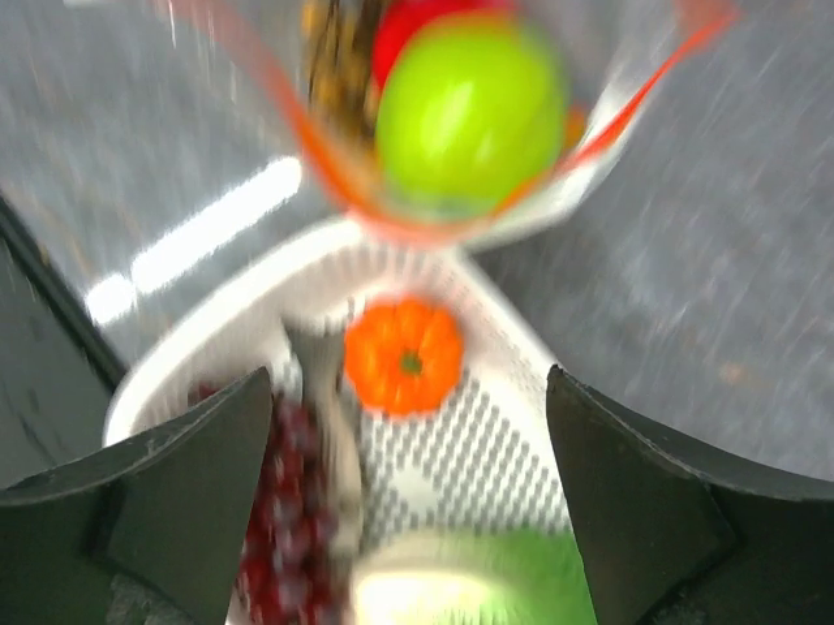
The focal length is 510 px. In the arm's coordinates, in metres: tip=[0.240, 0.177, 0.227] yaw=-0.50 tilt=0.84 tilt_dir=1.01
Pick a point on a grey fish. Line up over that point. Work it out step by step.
Grey fish: pixel (319, 352)
Where the gripper would land: (392, 339)
Offset right in the image ~ -0.049 m
Offset up in the image ~ -0.012 m
Image right, in the arm's axes = (cos(yaw), sin(yaw)) = (cos(-0.50), sin(-0.50)) = (0.878, -0.479)
Image up, in the arm's axes = (-sin(yaw), cos(yaw)) = (0.479, 0.878)
Move = offset right * image right + offset up * image up = -0.049 * (0.878, -0.479) + (-0.012) * (0.479, 0.878) = (-0.049, 0.013) m
Goal = tip + move = (0.240, 0.177) + (-0.049, 0.013) = (0.191, 0.190) m
Length of the move = sqrt((-0.049)**2 + 0.013**2) = 0.051 m
Lined up already (within 0.02 m)? 0.051 >= 0.02, so no
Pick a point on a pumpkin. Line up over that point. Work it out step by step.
Pumpkin: pixel (404, 345)
Where the gripper would land: (392, 339)
Offset right in the image ~ 0.007 m
Offset up in the image ~ -0.004 m
Image right, in the arm's axes = (cos(yaw), sin(yaw)) = (cos(-0.50), sin(-0.50)) = (0.878, -0.479)
Image up, in the arm's axes = (-sin(yaw), cos(yaw)) = (0.479, 0.878)
Move = offset right * image right + offset up * image up = 0.007 * (0.878, -0.479) + (-0.004) * (0.479, 0.878) = (0.004, -0.007) m
Goal = tip + move = (0.240, 0.177) + (0.004, -0.007) = (0.244, 0.170) m
Length of the move = sqrt(0.004**2 + (-0.007)**2) = 0.008 m
Lined up already (within 0.02 m)? 0.008 < 0.02, so yes
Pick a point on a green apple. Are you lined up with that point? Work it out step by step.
Green apple: pixel (473, 104)
Where the gripper would land: (392, 339)
Offset right in the image ~ 0.026 m
Offset up in the image ~ 0.094 m
Image right, in the arm's axes = (cos(yaw), sin(yaw)) = (cos(-0.50), sin(-0.50)) = (0.878, -0.479)
Image up, in the arm's axes = (-sin(yaw), cos(yaw)) = (0.479, 0.878)
Move = offset right * image right + offset up * image up = 0.026 * (0.878, -0.479) + 0.094 * (0.479, 0.878) = (0.068, 0.070) m
Goal = tip + move = (0.240, 0.177) + (0.068, 0.070) = (0.308, 0.247) m
Length of the move = sqrt(0.068**2 + 0.070**2) = 0.098 m
Lined up (within 0.02 m)? 0.098 >= 0.02, so no
